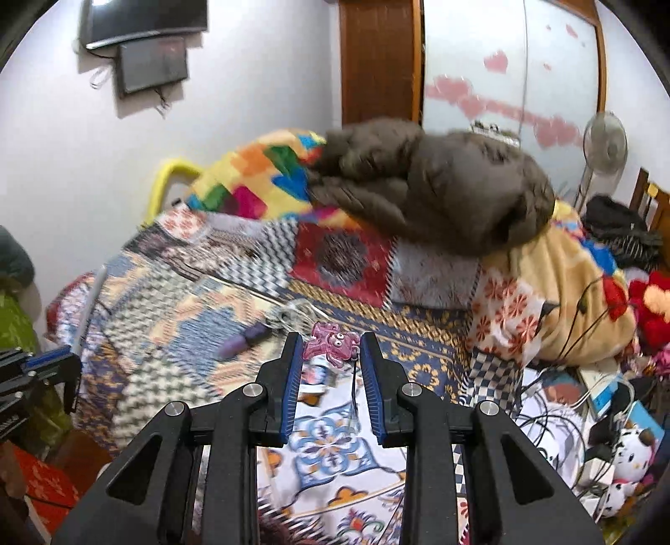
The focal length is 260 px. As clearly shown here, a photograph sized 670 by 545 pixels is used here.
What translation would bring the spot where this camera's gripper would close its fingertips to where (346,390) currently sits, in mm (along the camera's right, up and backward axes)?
(23, -100, -163)

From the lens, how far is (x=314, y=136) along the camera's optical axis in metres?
0.996

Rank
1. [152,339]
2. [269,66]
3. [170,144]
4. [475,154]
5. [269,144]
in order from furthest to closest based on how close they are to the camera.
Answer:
[269,66] → [170,144] → [269,144] → [152,339] → [475,154]

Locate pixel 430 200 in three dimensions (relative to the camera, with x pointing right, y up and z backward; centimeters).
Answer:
(15.1, 11.3, -34.6)

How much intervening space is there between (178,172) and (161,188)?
163 millimetres

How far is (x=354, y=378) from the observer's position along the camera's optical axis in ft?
0.945

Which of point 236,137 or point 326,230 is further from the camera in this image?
point 236,137

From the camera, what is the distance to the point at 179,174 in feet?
3.910

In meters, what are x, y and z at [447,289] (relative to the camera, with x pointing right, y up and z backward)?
(0.202, -0.021, -0.402)

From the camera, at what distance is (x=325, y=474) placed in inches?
8.42

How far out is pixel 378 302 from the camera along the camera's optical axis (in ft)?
1.499

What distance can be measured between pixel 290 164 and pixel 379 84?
2096 millimetres

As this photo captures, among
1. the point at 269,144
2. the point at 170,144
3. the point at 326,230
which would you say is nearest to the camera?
the point at 326,230

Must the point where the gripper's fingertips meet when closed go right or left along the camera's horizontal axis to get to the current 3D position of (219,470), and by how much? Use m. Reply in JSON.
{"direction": "left", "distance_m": 0.025}

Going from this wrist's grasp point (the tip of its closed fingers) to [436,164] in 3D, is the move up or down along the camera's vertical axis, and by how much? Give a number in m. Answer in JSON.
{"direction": "up", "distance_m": 0.197}

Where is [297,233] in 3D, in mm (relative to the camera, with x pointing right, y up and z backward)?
(-61, 90, -524)

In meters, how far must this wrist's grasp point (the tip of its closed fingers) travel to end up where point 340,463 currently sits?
0.187

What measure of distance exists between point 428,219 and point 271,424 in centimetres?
38.0

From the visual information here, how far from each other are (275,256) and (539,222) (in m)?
0.560

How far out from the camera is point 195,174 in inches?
49.47

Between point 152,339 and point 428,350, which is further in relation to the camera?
point 152,339

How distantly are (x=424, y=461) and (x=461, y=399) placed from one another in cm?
33.6

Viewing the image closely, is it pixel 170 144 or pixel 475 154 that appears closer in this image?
pixel 475 154

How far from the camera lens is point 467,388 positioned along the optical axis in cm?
32.0

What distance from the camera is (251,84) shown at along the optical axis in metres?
1.361

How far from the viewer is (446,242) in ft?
1.254

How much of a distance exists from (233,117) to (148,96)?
652 millimetres
